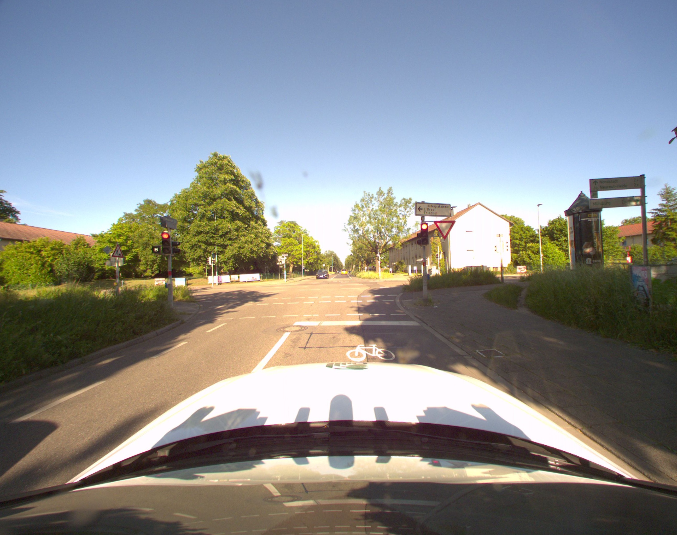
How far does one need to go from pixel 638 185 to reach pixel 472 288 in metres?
7.72

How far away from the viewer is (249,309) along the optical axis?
10.1m

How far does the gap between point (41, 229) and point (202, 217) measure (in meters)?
38.8

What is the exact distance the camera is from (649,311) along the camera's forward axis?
4370 millimetres

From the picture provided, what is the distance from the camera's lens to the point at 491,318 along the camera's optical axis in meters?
6.65

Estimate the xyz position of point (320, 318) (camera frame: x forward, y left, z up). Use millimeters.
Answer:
(7579, 694, -1554)

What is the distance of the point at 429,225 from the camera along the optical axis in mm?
54770

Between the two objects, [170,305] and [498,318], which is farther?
[170,305]

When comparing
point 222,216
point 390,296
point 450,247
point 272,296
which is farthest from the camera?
point 450,247

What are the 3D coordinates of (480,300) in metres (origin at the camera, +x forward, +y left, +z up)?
(9.21, -4.99, -1.24)

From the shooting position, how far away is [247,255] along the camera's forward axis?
94.6 ft

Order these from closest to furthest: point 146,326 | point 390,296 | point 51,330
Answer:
point 51,330 → point 146,326 → point 390,296

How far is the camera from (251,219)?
34.5m

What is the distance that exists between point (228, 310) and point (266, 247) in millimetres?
23387

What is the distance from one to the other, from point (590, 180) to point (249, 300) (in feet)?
43.3

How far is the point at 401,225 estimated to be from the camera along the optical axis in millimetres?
35626

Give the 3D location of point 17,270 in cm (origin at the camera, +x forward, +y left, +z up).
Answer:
(2953, 3803, -53)

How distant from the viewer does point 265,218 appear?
42.2 meters

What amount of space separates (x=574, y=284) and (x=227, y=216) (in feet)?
105

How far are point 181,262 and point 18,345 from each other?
103ft

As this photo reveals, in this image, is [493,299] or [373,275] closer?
[493,299]

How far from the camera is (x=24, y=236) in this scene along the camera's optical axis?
3836cm

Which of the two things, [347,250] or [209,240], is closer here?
[209,240]
